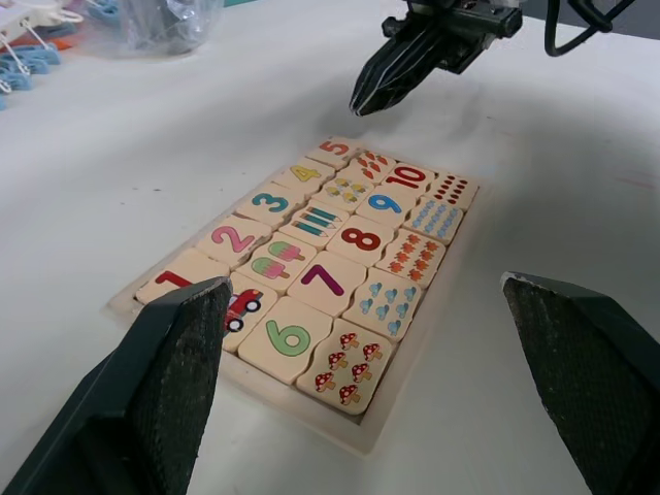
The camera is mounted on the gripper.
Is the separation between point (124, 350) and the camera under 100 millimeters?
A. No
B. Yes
B
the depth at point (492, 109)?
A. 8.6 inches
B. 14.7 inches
B
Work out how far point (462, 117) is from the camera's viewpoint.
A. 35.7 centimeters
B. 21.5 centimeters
A
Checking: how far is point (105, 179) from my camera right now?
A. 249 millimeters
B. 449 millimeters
A
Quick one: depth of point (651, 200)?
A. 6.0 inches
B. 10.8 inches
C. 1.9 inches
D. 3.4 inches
B
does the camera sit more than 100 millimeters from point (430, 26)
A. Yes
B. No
A
